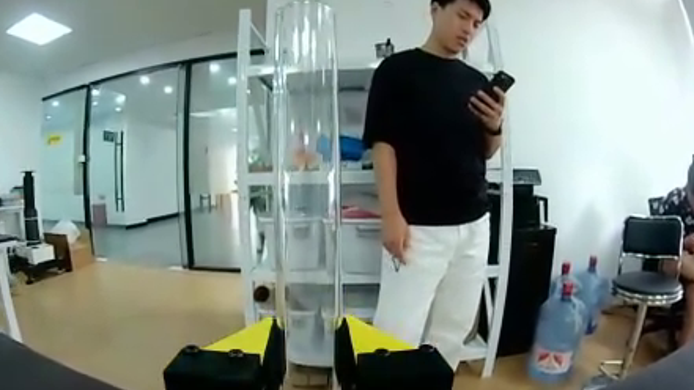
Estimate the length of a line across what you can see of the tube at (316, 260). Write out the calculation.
Real span ≈ 1.9 cm
Opposite edges: (277, 262), (339, 260)
Span in pixels = √((339 − 277)² + (262 − 260)²) = 62 px
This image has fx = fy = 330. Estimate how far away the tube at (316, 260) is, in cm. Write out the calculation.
Distance = focal length × real span ÷ span in pixels = 330 × 1.9 ÷ 62 = 10.1 cm
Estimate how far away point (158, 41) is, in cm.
315.3
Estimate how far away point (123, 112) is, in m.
3.541
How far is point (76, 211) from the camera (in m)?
3.583
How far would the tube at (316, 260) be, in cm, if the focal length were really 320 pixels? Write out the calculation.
Distance = focal length × real span ÷ span in pixels = 320 × 1.9 ÷ 62 = 9.8 cm
